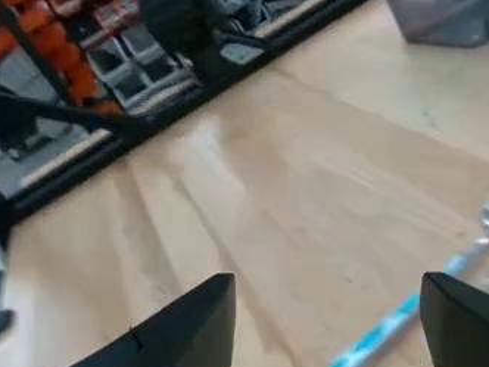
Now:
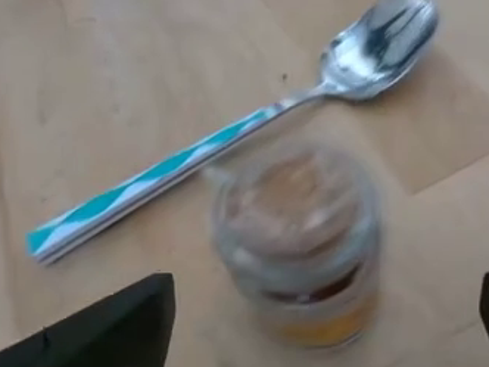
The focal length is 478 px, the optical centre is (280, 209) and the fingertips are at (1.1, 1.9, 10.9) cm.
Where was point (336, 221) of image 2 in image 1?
out of view
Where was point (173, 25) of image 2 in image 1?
[363, 219]
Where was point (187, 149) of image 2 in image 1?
[414, 293]
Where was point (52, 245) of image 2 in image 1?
out of view
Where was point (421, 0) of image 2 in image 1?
out of view
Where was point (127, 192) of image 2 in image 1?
[388, 325]
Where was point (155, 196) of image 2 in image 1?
[404, 327]
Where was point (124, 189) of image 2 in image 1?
[383, 325]
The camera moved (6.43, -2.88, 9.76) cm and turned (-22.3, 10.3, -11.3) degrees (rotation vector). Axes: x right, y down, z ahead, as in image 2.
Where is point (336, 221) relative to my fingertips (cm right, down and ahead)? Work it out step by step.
In image 1: out of view, so can't triangulate
Depth ≈ 10.7 cm
Right of the camera = (x − centre x) × depth / focal length = (336 − 280) × 10.7 / 478 = 1.3 cm
Down from the camera = (y − centre y) × depth / focal length = (221 − 209) × 10.7 / 478 = 0.3 cm
From the fingertips = (right, down, depth) − fingertips = (1.3, 0.3, 10.7) − (1.1, 1.9, 10.9) = (0.2, -1.6, -0.2) cm
Between the fingers? maybe
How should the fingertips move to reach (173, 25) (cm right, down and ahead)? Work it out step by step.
In image 1: (363, 219)
Lens distortion: small
Corrected for the turn = (363, 219) rotated by (22.3, -10.3, 11.3) degrees = (294, 35)
Parallax in x = 294 − 173 = 121 px
Pixels from centre = 294 − 280 = 14 px
Depth = (focal length × move right − pixels from centre × move ahead) / parallax = (478 × 6.43 − 14 × 9.76) / 121 = (3073.54 − 136.64) / 121 = 2936.9 / 121 = 24.3 cm
Right of the camera = (x − centre x) × depth / focal length = (173 − 280) × 24.3 / 478 = -5.4 cm
Down from the camera = (y − centre y) × depth / focal length = (25 − 209) × 24.3 / 478 = -9.4 cm
From the fingertips = (right, down, depth) − fingertips = (-5.4, -9.4, 24.3) − (1.1, 1.9, 10.9) = (-6.5, -11.3, 13.4) cm
Between the fingers? no
